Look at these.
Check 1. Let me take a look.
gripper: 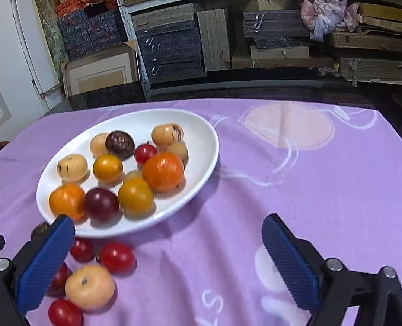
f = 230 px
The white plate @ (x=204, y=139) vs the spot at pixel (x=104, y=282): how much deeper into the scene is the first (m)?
0.144m
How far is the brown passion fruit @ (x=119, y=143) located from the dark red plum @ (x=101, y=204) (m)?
0.119m
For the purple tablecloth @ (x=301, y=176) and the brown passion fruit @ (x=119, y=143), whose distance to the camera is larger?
the brown passion fruit
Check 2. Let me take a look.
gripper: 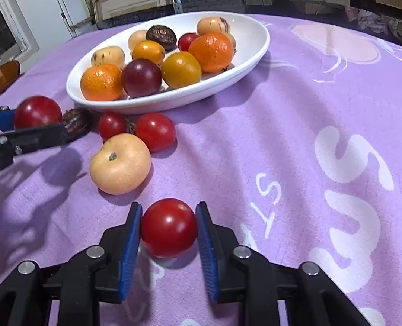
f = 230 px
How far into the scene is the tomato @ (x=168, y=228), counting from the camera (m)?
0.105m
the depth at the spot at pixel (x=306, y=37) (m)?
0.286m
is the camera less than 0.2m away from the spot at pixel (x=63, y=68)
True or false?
false
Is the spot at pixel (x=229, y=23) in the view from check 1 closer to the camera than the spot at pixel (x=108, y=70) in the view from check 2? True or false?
false
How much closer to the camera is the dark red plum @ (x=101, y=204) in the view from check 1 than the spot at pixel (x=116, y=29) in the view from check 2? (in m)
0.277m
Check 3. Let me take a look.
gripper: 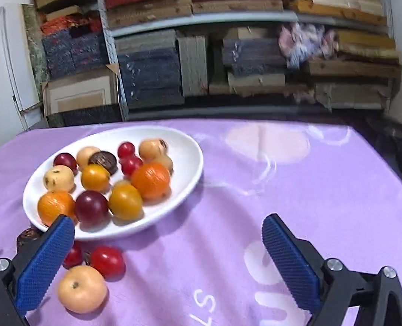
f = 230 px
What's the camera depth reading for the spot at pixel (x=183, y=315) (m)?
0.150m
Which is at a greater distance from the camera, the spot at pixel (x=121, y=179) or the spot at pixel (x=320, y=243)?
the spot at pixel (x=121, y=179)
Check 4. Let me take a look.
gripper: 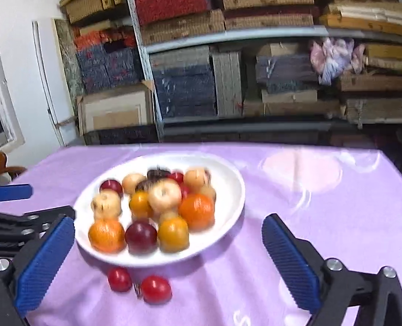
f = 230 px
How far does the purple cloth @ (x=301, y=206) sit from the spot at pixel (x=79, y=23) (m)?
1.948m
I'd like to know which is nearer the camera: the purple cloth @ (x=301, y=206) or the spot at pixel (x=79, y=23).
the purple cloth @ (x=301, y=206)
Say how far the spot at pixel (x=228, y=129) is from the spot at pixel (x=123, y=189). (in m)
1.168m
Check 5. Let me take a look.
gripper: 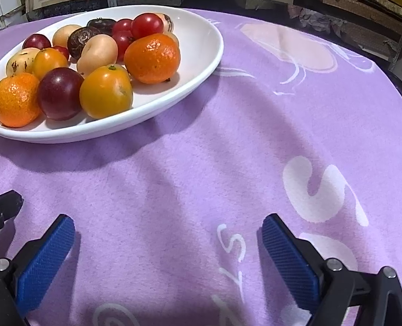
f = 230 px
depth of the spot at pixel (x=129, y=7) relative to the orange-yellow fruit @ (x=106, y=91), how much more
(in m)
0.122m
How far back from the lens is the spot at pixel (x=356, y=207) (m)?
0.128m
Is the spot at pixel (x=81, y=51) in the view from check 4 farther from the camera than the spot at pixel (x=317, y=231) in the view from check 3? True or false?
true
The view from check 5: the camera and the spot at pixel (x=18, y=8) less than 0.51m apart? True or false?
false
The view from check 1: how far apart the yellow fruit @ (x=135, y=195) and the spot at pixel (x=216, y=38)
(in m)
1.252m
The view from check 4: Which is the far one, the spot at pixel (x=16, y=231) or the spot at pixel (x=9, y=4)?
the spot at pixel (x=9, y=4)
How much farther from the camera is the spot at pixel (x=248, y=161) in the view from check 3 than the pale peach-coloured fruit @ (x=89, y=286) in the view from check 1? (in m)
0.181m
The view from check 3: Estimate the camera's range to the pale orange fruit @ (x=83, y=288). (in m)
0.144m
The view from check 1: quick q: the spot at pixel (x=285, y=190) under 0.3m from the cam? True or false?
true
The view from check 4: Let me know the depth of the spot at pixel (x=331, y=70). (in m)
1.013m
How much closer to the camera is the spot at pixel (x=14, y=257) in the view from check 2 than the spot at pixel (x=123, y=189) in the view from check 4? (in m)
0.248m
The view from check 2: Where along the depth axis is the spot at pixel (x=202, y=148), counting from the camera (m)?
0.174m
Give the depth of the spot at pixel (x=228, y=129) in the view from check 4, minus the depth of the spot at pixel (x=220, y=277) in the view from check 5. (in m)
1.363m
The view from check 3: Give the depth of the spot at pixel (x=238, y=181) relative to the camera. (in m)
0.295m
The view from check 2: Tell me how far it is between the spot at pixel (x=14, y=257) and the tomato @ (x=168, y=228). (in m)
0.146m
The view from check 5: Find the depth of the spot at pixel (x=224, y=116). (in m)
0.175m
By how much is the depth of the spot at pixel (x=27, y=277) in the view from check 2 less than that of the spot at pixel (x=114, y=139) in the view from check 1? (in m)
0.260m
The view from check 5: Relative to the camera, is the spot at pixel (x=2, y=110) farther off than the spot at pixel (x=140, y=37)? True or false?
false
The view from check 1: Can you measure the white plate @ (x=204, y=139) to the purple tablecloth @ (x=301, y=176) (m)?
0.134m
